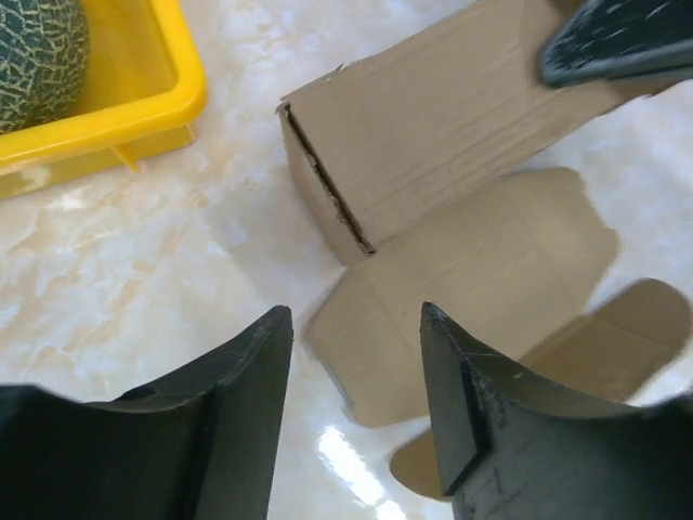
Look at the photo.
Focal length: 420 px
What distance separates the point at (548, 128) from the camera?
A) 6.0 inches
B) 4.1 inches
A
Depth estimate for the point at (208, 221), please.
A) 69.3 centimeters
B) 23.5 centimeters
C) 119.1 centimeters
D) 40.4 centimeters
B
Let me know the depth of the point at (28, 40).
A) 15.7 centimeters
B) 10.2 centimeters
A
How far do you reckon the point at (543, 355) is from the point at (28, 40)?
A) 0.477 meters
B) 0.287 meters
B
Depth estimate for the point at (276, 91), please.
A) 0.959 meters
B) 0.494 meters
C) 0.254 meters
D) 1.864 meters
C
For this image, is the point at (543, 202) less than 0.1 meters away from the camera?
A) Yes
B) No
B
